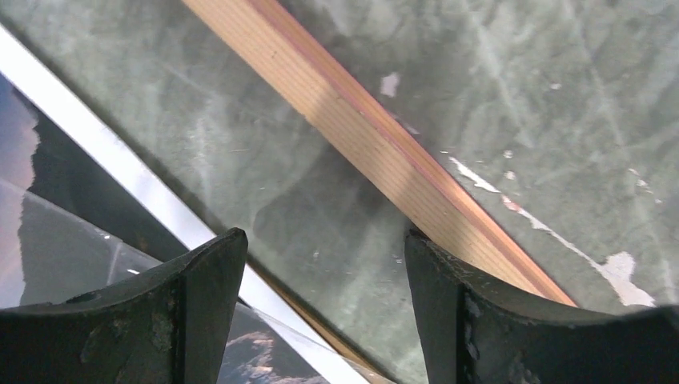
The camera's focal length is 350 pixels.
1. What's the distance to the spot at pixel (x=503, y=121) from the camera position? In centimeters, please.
13.2 cm
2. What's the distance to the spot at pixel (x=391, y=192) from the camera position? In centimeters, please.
14.0 cm
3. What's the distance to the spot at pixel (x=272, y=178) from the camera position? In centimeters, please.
14.9 cm
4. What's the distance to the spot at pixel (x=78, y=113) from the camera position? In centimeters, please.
14.5 cm
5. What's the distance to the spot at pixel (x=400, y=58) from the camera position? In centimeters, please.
12.8 cm
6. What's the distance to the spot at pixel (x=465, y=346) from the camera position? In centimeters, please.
8.0 cm
